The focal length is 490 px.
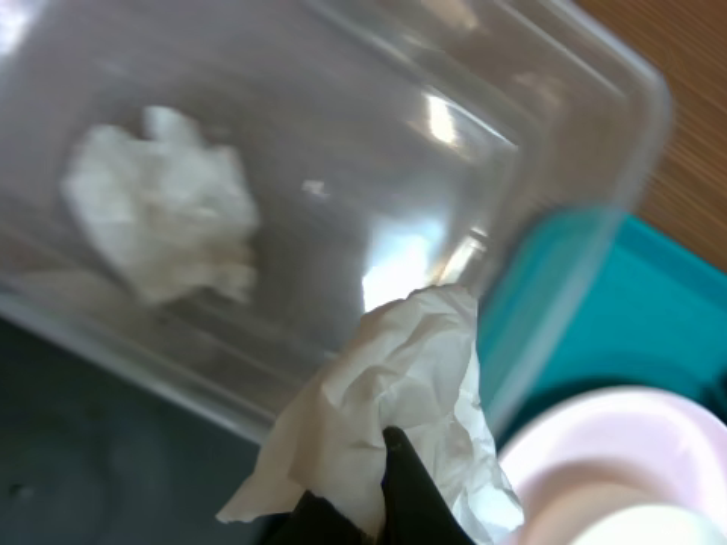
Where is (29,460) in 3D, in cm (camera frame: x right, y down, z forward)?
(-17.2, 9.7, 25.5)

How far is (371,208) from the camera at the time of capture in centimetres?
26.5

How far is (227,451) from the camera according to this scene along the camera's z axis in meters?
0.265

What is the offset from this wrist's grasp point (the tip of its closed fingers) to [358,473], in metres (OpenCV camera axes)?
(-0.002, -0.005, -0.023)

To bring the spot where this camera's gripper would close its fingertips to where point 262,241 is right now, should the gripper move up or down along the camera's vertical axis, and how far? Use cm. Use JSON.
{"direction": "up", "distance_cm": 5.0}

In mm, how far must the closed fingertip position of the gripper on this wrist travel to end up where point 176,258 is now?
151

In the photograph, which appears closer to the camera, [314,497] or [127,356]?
[314,497]

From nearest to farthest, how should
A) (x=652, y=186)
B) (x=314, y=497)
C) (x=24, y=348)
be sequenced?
1. (x=314, y=497)
2. (x=24, y=348)
3. (x=652, y=186)

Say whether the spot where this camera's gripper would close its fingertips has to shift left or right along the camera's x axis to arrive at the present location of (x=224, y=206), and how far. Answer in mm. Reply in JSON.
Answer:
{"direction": "left", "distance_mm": 65}

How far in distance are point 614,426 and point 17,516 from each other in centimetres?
32.8

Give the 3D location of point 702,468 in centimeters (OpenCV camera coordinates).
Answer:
(20.3, 11.8, 28.7)

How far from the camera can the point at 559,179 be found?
277 millimetres

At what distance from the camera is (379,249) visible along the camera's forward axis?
266 mm

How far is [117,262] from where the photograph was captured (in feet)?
0.731

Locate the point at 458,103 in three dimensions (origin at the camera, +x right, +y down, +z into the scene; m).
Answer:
(0.051, -0.092, 0.266)

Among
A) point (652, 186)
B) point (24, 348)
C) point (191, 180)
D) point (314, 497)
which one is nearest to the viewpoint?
point (314, 497)

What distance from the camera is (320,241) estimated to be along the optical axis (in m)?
0.263

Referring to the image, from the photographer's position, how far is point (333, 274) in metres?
0.264

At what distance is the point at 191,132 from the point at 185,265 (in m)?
0.060

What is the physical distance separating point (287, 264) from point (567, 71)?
0.191 m

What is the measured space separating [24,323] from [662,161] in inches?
14.27

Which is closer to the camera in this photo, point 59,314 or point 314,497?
point 314,497

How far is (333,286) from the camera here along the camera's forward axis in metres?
0.265

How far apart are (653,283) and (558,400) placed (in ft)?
0.294

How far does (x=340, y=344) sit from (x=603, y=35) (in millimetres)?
229

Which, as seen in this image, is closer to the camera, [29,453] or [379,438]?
[379,438]

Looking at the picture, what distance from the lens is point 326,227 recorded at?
0.861ft
